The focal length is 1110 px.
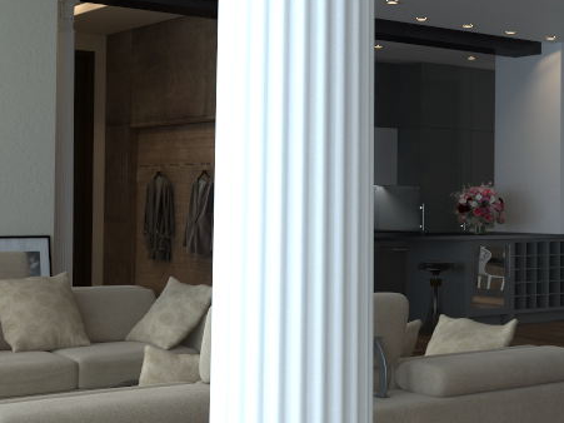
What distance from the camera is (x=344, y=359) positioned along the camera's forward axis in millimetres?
1136

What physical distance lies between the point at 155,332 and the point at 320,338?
5.68 metres

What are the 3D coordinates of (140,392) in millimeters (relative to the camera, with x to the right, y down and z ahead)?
(-414, 532, 3328)

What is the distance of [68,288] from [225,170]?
5.80m

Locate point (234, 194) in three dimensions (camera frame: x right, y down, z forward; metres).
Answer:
(-0.05, -0.02, 1.15)

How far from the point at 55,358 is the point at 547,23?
623cm

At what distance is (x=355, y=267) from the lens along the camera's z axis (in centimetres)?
115

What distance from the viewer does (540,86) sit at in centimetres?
1191

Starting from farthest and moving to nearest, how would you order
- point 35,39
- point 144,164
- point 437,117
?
point 437,117 → point 144,164 → point 35,39

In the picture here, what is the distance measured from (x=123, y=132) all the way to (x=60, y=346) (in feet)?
17.1

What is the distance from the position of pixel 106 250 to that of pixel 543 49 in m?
5.16

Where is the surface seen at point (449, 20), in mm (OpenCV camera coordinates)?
(1595, -1818, 10442)

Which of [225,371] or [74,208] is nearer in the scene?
[225,371]

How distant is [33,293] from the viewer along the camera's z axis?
660cm

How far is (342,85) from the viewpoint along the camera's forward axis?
1131 mm

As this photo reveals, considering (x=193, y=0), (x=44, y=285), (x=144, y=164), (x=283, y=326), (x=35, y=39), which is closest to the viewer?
(x=283, y=326)

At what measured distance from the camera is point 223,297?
1.16 metres

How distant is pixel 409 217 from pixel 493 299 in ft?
8.84

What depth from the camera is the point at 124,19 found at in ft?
35.5

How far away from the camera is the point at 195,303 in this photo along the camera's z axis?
22.1 ft

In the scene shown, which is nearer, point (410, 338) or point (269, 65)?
point (269, 65)

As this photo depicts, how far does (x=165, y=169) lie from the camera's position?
36.2ft

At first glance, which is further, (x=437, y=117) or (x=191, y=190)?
(x=437, y=117)
